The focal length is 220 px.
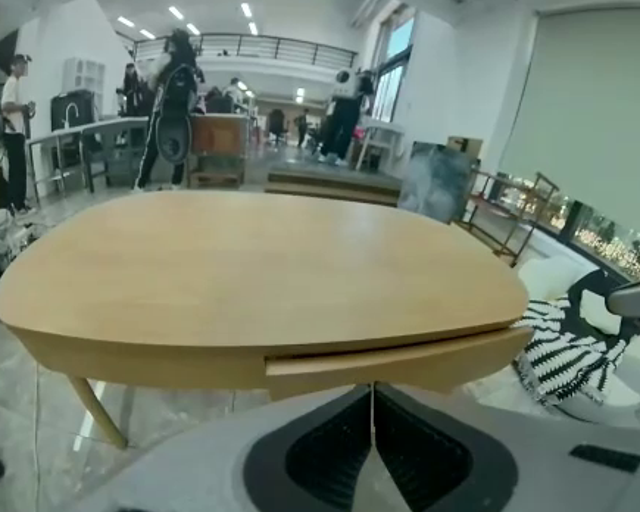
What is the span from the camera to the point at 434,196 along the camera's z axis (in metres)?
1.813

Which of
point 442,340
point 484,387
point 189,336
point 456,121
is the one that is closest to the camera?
point 189,336

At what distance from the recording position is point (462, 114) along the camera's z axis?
1.925 m

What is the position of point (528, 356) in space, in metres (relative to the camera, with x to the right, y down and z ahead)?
(0.761, 0.373, 0.550)

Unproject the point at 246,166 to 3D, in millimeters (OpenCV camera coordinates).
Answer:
(-909, -1075, 2648)

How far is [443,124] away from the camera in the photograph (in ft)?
7.395

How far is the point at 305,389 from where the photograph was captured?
7.53 inches

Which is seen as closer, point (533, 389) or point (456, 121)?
point (533, 389)

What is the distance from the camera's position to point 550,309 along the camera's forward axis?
2.184 ft

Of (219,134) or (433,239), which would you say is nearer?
(433,239)

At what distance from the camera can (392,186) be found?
102.27 inches

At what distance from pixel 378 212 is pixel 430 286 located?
33.5 cm

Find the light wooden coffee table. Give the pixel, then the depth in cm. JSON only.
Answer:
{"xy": [256, 274], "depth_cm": 27.0}

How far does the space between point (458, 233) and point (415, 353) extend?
0.470 m

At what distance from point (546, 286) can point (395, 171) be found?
2735 mm

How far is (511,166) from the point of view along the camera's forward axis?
1554 millimetres

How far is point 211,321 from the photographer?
0.197m

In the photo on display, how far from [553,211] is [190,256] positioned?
2.264 meters
